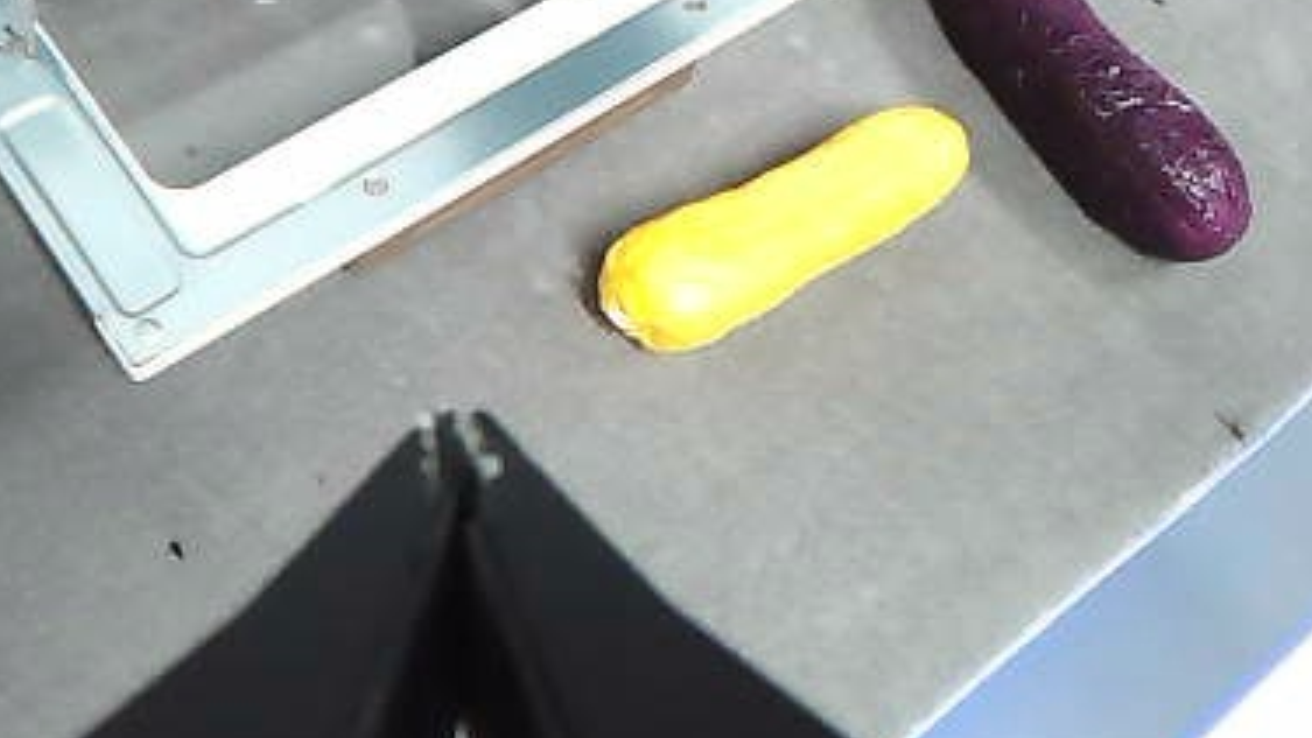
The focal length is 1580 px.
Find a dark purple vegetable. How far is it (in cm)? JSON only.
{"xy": [1117, 134], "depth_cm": 49.7}
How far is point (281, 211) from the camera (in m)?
0.44
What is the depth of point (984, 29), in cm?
52.9
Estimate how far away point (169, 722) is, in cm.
8.3
